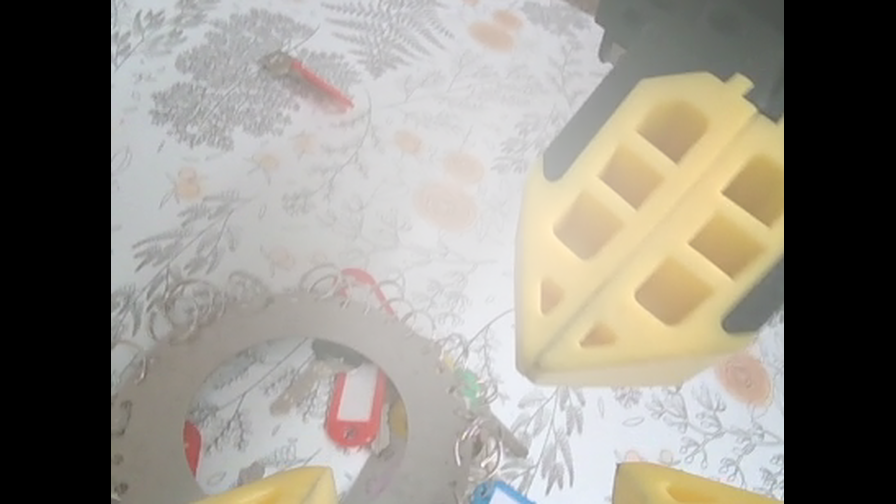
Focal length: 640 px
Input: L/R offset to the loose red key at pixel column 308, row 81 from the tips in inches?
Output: Left 4.0 inches.
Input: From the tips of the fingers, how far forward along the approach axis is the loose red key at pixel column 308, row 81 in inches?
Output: ~13.6 inches.
